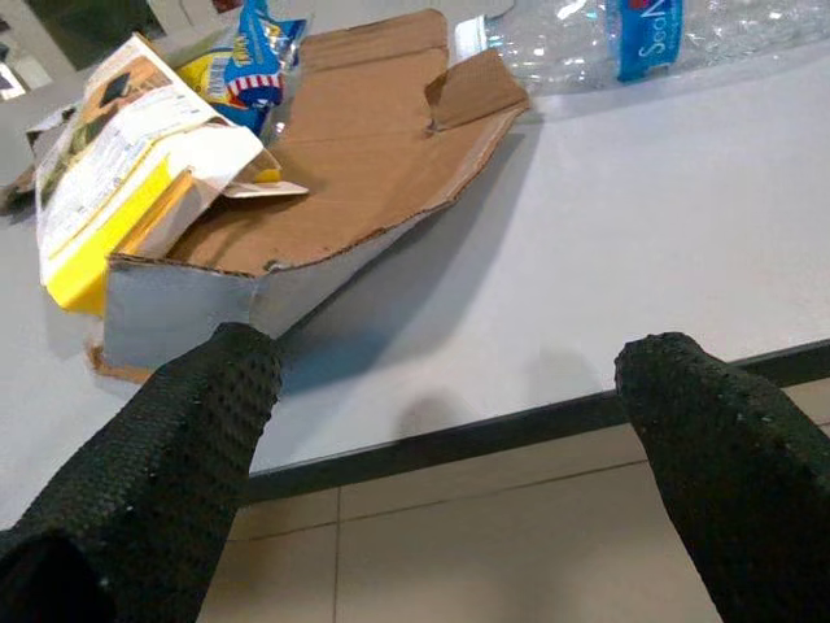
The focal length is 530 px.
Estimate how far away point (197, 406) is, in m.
0.067
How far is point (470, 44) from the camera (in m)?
0.229
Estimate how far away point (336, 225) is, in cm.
20.8
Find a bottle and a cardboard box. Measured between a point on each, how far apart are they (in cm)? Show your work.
Bottle: pixel (563, 46), depth ≈ 21.9 cm
Cardboard box: pixel (391, 135), depth ≈ 24.7 cm
Offset in the image plane ≈ 7.9 cm
Depth offset = 24.7 − 21.9 = 2.8 cm
Straight-line distance = √(offset in the image plane² + depth offset²) = √(7.9² + 2.8²) = 8.4 cm
